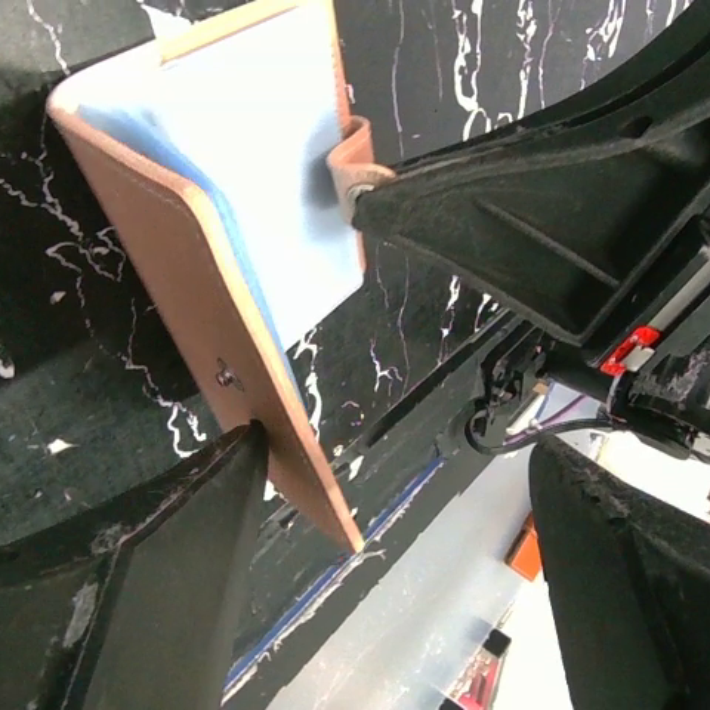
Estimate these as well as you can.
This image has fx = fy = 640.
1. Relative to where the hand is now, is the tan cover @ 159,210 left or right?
left
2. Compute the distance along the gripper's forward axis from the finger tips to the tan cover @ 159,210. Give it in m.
0.012 m
